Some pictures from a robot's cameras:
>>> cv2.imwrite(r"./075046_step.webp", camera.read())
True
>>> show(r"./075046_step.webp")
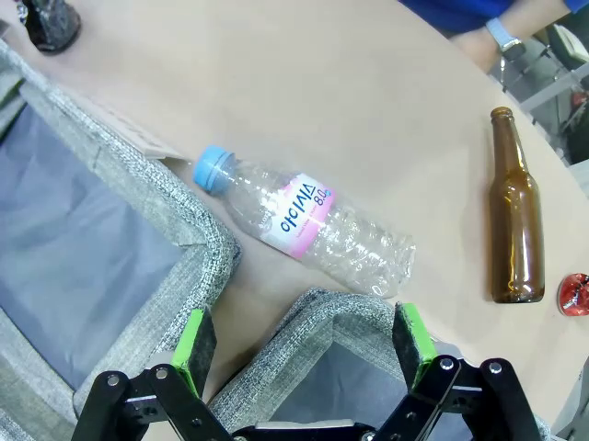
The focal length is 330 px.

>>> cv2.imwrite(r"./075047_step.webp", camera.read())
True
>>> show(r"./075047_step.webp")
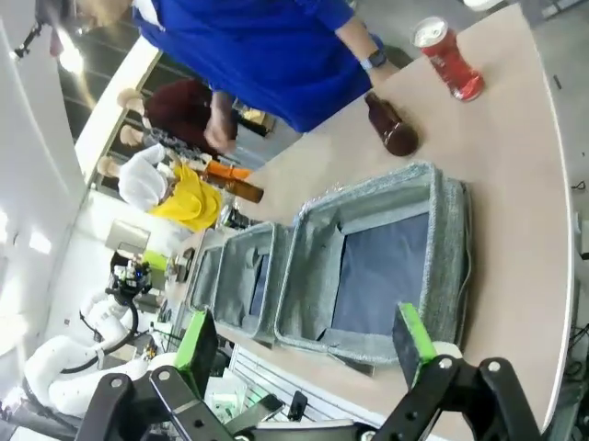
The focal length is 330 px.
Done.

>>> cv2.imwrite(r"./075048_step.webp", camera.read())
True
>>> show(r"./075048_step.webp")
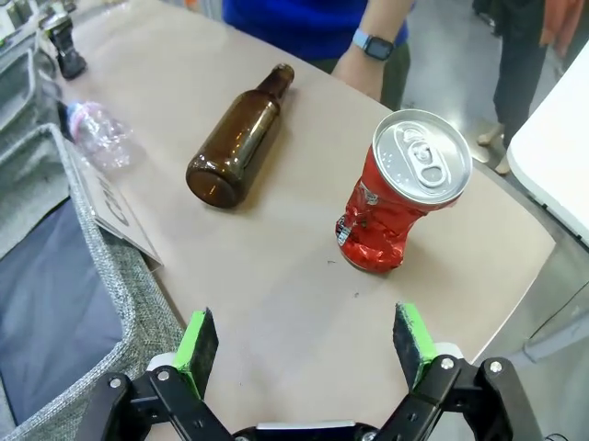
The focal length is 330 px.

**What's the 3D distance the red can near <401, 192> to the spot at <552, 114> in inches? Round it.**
16

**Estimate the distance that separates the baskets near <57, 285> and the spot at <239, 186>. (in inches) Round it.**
8

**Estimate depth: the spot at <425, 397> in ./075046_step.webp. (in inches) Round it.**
3

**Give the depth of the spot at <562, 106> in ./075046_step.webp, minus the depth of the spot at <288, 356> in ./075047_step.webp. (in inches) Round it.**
27

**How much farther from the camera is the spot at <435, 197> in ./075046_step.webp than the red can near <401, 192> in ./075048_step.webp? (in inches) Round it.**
6

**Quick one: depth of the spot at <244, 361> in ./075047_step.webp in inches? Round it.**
43

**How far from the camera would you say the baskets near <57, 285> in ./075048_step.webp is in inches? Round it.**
10

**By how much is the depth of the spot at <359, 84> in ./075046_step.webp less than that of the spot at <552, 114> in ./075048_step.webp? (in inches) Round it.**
2

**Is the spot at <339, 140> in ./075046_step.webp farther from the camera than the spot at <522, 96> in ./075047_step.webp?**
No.

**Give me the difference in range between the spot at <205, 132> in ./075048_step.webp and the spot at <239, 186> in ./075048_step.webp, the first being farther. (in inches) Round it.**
4

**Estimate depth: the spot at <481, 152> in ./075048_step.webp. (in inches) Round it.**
55

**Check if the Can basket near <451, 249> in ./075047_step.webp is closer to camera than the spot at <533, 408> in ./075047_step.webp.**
No.

